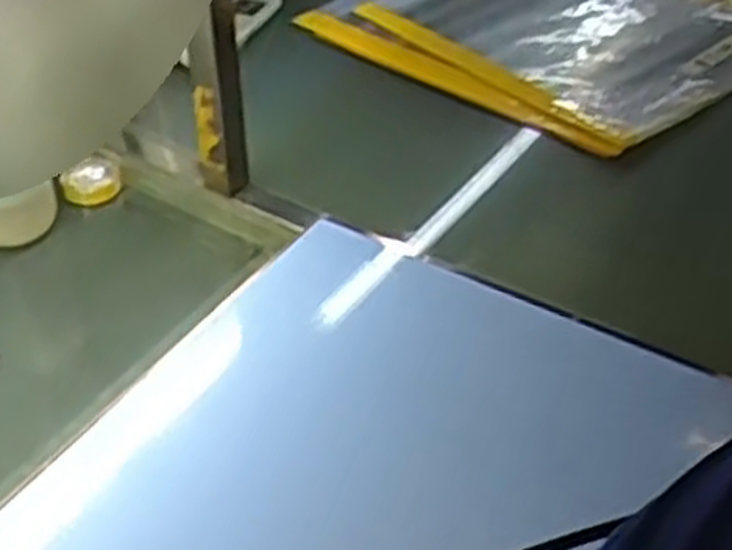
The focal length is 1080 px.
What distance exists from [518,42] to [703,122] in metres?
0.23

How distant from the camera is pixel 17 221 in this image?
94.4 centimetres

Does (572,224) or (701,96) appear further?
(572,224)

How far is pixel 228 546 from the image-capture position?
2.842 ft

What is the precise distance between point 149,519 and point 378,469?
0.19 metres

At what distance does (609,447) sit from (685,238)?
476 mm

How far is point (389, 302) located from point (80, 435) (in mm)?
270

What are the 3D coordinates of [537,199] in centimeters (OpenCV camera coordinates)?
(18.7, -8.2, 119.1)

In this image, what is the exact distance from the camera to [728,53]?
1201mm

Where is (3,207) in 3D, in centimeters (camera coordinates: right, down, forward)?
(-31.6, -5.9, 94.3)

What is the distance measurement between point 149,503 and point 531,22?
720 mm

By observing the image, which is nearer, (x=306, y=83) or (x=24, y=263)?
(x=24, y=263)

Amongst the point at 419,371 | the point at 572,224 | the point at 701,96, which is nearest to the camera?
the point at 419,371

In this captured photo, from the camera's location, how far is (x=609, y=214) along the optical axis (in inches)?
47.78

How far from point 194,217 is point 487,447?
1.109ft

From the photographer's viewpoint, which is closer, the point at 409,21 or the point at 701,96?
the point at 701,96

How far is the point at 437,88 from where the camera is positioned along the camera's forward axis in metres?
1.17

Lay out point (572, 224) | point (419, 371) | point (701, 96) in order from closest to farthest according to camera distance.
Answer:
point (419, 371) → point (701, 96) → point (572, 224)

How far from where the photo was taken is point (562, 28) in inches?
49.61

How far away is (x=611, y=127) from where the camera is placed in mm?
1064

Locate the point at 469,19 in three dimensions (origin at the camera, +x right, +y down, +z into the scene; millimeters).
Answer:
(117, -290, 1259)

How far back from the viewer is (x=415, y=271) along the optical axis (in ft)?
2.99

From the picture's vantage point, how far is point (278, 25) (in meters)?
1.26
